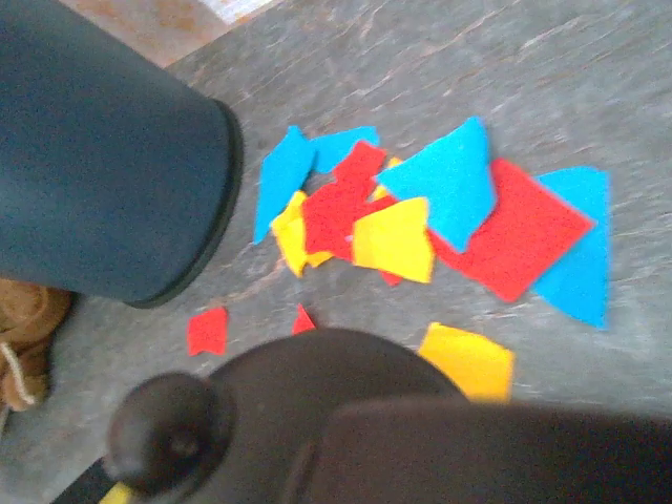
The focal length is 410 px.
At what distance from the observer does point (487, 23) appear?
26.7 cm

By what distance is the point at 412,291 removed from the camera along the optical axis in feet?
0.808

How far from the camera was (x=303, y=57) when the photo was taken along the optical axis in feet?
1.207

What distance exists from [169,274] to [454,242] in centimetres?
24.7

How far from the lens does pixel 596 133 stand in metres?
0.211

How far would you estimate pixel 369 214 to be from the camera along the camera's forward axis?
0.901ft

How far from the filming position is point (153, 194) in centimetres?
31.2

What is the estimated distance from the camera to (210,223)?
0.352 m

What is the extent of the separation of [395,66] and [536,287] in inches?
7.50

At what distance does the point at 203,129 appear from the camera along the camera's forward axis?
35.3 centimetres

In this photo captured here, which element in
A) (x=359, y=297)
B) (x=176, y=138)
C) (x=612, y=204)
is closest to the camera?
(x=612, y=204)

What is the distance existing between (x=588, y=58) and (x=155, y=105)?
29.6cm

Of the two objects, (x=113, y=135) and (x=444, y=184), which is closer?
(x=444, y=184)

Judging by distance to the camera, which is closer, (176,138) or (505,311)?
(505,311)

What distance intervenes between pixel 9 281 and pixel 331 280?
38.4 centimetres

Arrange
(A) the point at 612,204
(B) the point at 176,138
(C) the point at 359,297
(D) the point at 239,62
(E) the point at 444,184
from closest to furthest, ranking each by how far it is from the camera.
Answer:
(A) the point at 612,204
(E) the point at 444,184
(C) the point at 359,297
(B) the point at 176,138
(D) the point at 239,62

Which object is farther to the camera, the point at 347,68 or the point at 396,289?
the point at 347,68

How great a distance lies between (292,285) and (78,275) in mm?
173

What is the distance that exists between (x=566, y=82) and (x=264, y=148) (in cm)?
23.8

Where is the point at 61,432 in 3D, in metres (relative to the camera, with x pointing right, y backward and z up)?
(-0.297, -0.434, -0.196)

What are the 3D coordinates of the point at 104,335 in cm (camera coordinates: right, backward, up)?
(-25.2, -43.6, -9.3)

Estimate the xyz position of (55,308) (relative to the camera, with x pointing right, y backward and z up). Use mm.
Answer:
(-326, -465, -68)

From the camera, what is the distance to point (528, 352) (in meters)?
0.202
